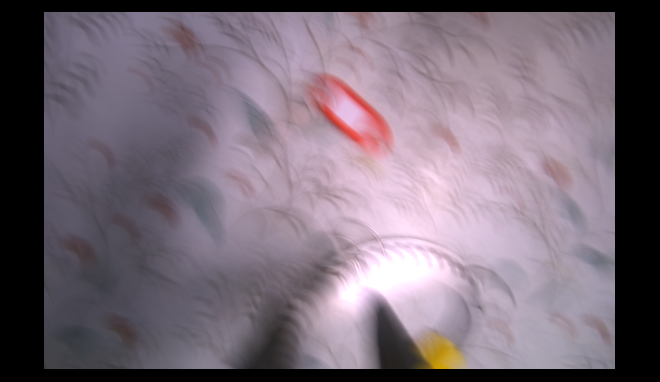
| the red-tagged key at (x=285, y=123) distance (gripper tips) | 4 in. |
